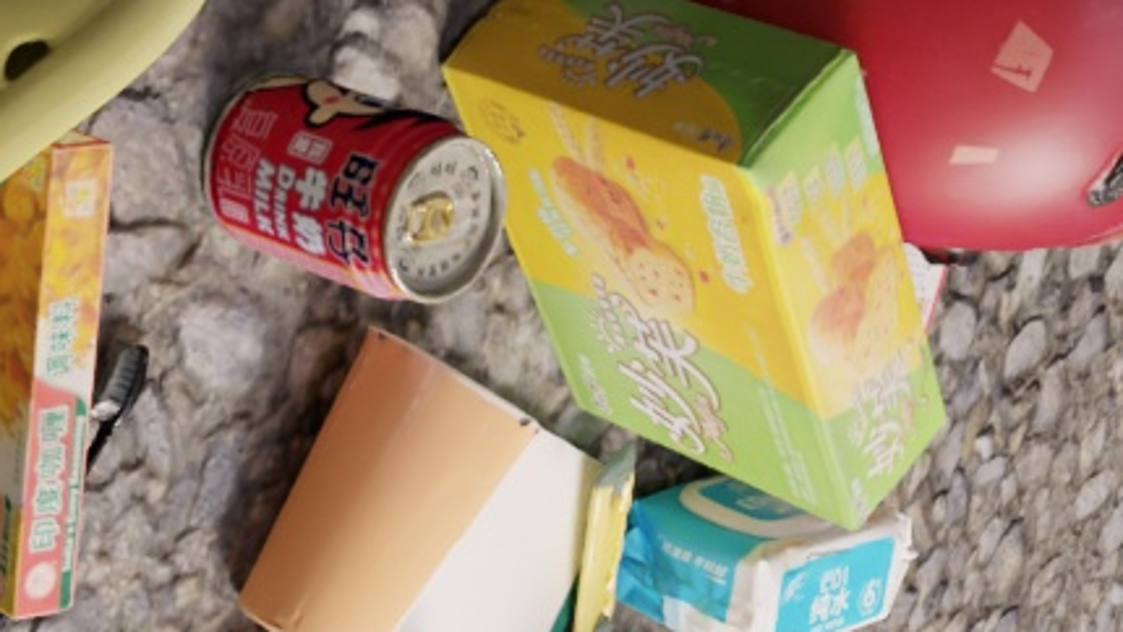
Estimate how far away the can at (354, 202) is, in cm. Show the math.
Opposite edges: (208, 141), (504, 239)
Real size ≈ 11.1 cm
Size in pixels = √((504 − 208)² + (239 − 141)²) = 312 px
Focal length ≈ 2400 px
Distance = focal length × real size ÷ size in pixels = 2400 × 11.1 ÷ 312 = 85.4 cm
